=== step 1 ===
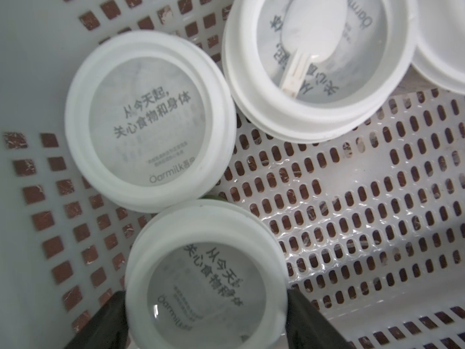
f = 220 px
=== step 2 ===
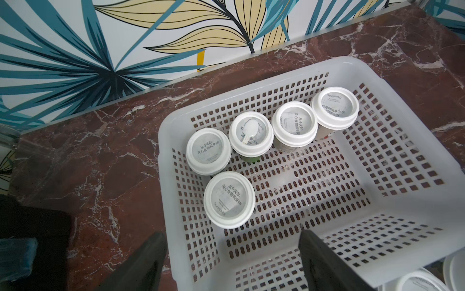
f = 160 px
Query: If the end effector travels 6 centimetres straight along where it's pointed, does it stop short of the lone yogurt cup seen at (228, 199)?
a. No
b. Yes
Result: b.
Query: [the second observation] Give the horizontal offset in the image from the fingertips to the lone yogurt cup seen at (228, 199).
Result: left by 0.5 centimetres
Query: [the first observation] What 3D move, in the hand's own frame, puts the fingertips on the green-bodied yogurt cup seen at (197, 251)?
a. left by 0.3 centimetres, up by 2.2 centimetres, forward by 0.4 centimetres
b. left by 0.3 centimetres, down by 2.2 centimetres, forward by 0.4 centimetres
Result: a.
